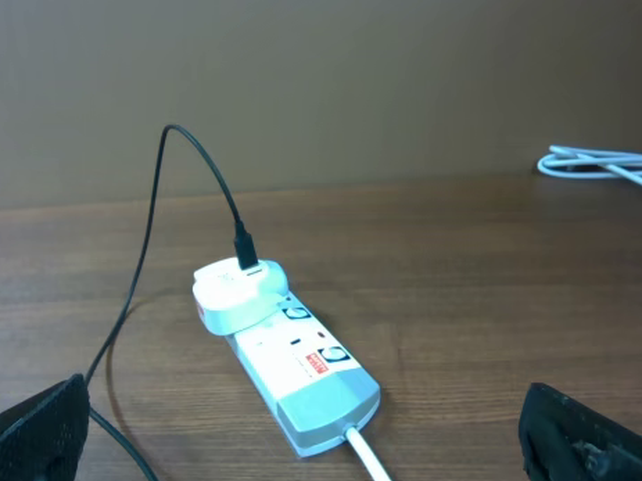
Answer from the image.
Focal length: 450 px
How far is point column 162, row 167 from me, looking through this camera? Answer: roughly 60.9 cm
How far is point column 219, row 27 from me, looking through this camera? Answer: roughly 52.1 cm
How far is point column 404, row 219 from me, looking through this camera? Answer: roughly 52.7 cm
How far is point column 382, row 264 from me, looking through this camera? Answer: roughly 45.0 cm
